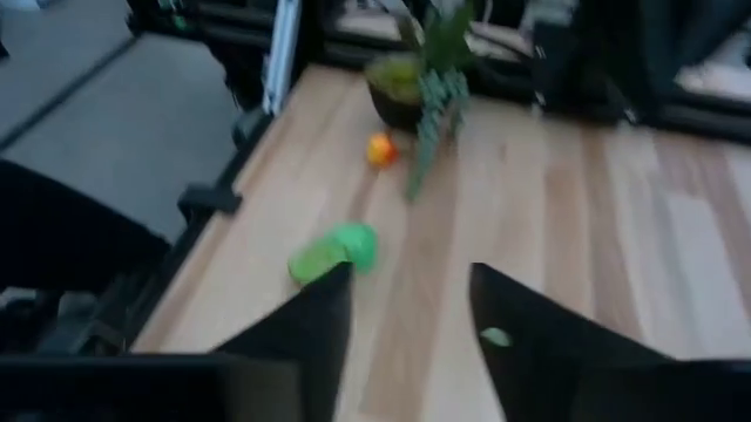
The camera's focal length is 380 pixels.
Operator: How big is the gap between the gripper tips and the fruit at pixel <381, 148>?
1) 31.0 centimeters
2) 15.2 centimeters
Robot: 1)
